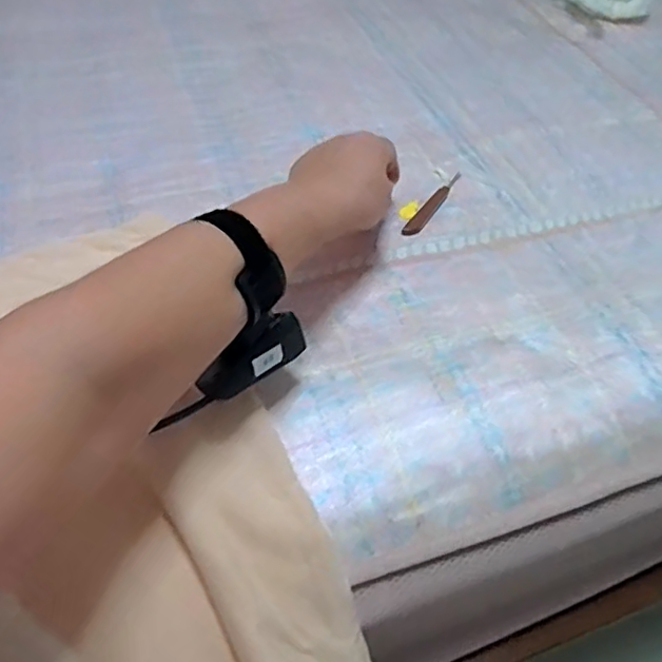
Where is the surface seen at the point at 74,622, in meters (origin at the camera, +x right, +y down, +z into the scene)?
(-0.137, 0.156, 0.332)

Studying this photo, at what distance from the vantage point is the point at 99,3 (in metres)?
0.82

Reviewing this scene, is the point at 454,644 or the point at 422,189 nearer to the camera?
the point at 454,644

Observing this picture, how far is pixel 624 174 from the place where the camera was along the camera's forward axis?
0.61 meters

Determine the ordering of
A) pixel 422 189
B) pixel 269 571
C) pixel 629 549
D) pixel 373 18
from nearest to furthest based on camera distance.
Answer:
pixel 269 571, pixel 629 549, pixel 422 189, pixel 373 18

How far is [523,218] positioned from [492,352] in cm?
16.6

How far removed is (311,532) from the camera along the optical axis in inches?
14.15

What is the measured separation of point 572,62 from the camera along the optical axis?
76.6 cm

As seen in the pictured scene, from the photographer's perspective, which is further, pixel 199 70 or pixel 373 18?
pixel 373 18

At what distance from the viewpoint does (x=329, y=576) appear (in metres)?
0.36

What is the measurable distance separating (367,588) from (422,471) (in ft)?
0.26

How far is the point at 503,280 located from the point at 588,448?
0.498 ft

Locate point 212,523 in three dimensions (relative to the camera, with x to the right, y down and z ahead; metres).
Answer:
(-0.067, 0.109, 0.349)

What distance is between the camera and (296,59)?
0.74m

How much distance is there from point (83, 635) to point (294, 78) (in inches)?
23.59

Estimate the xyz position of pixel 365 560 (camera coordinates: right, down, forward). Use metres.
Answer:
(0.021, 0.139, 0.372)

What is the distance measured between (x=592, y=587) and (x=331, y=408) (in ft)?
0.94

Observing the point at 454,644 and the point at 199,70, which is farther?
the point at 199,70

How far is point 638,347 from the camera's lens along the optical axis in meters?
0.47

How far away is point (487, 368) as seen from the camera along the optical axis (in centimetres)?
44.8

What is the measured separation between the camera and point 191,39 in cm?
76.5

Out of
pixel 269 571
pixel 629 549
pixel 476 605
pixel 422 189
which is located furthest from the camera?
pixel 422 189

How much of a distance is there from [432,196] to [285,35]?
1.178 feet
